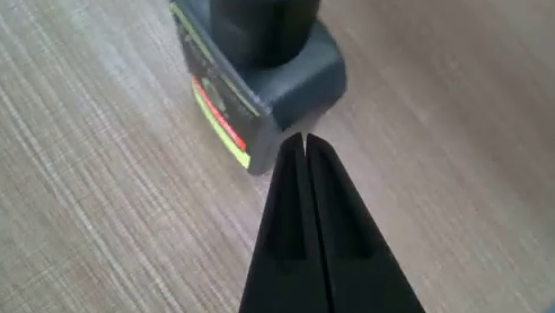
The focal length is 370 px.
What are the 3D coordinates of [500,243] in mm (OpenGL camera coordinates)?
(134, -52, -221)

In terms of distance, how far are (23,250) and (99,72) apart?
10.2 cm

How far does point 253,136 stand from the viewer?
12.2 cm

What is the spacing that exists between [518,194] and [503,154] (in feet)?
0.088

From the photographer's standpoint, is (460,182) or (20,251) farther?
(460,182)

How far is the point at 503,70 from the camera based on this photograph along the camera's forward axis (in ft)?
0.839

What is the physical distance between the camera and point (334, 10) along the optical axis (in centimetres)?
24.5

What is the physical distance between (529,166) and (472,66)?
0.248ft

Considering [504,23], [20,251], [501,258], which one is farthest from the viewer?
[504,23]

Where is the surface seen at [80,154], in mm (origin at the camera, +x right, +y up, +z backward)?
(-105, 1, -195)

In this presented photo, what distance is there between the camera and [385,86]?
236mm

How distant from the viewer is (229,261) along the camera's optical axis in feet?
0.634

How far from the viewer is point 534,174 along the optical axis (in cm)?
23.7

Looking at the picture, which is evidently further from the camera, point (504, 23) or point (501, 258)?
point (504, 23)

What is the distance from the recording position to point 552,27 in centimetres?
27.4

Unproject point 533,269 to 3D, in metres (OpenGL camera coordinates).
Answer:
(0.154, -0.068, -0.220)

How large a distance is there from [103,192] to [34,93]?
68mm

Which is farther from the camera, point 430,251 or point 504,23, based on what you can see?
point 504,23

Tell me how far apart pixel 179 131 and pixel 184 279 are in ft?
0.263

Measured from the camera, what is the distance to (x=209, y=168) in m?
0.204

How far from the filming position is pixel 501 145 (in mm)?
239

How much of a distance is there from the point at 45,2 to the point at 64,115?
71mm

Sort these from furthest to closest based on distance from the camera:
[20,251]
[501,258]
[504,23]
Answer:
[504,23]
[501,258]
[20,251]
